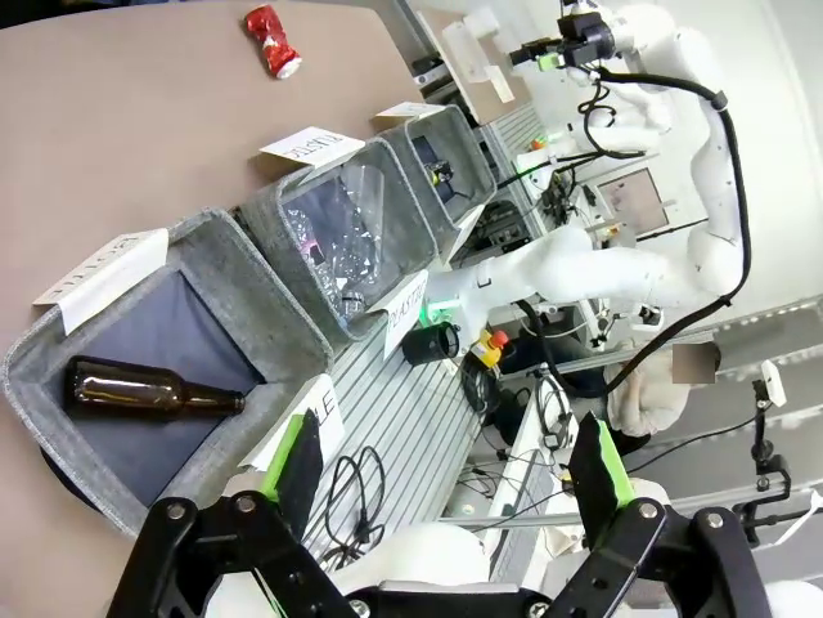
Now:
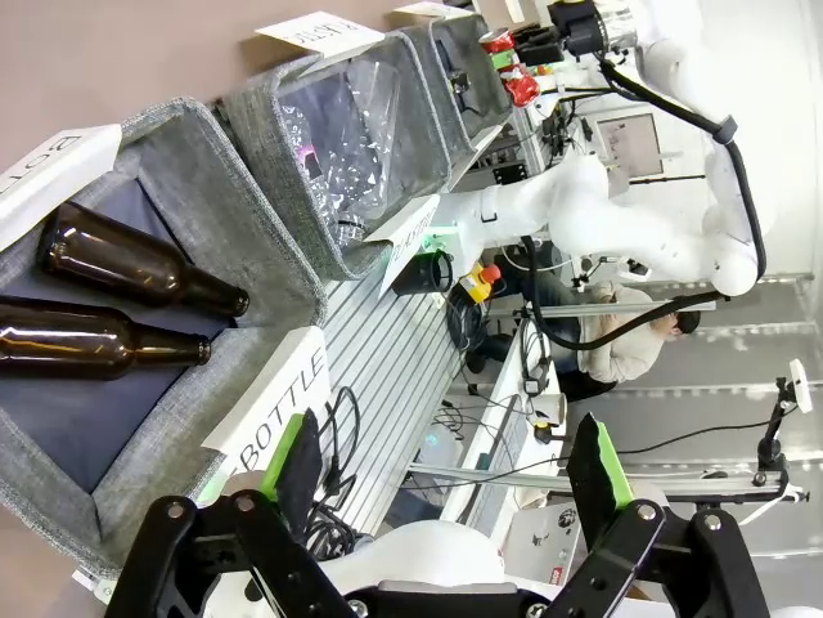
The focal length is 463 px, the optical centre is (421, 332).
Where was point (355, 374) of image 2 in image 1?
[378, 435]
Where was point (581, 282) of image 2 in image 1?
[600, 342]
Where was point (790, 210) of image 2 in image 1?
[797, 234]
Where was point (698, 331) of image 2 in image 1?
[727, 373]
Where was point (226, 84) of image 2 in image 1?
[242, 195]
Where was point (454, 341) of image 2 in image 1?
[472, 406]
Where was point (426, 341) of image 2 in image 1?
[444, 406]
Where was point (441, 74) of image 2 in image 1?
[420, 167]
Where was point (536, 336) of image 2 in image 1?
[553, 394]
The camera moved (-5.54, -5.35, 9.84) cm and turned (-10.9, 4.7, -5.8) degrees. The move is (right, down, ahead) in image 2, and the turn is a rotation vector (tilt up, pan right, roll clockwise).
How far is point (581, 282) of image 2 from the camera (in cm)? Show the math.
Same point in image 1: (600, 342)
Lens distortion: too large to triangulate
Estimated depth ~ 221.1 cm
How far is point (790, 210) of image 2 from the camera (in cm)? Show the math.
Same point in image 1: (797, 234)
Lens distortion: too large to triangulate
Estimated depth ~ 263.2 cm
